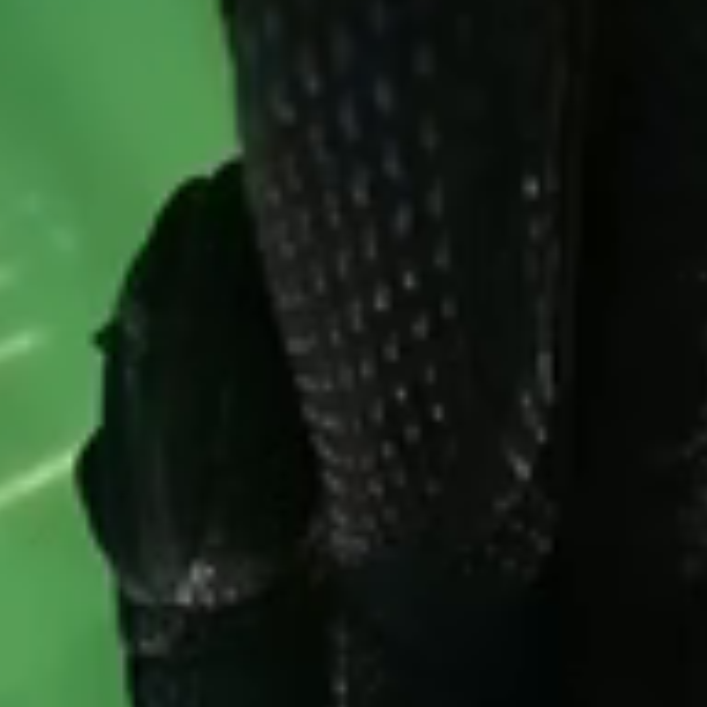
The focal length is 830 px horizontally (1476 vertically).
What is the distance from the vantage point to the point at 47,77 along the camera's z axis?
46.06 inches

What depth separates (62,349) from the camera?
1.22m

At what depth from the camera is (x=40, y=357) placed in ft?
3.98

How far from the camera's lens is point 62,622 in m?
1.27
